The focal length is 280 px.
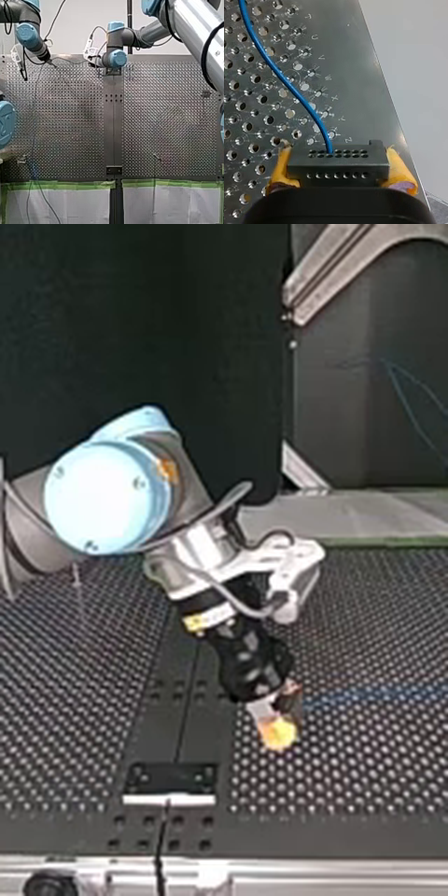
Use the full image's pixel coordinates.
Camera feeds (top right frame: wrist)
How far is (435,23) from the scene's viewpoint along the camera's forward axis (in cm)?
27.2

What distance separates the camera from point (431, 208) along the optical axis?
263 mm

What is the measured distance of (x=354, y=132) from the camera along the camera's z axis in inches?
10.01

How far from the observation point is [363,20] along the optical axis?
26.6cm

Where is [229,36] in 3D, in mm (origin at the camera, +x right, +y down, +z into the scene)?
(-98, -69, 260)

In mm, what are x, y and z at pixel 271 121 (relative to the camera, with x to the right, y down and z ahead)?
(-59, 9, 256)

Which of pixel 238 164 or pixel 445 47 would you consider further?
pixel 445 47

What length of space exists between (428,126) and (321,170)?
7.20 inches

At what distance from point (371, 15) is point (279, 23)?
0.283 ft

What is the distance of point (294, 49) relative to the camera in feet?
0.85

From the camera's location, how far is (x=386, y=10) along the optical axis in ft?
0.89

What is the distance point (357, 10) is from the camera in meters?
0.27

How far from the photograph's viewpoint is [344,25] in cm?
26.5

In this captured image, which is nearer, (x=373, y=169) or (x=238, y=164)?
(x=373, y=169)

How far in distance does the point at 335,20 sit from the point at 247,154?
147 millimetres

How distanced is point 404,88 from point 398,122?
35mm

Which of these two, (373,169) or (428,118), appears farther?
(428,118)
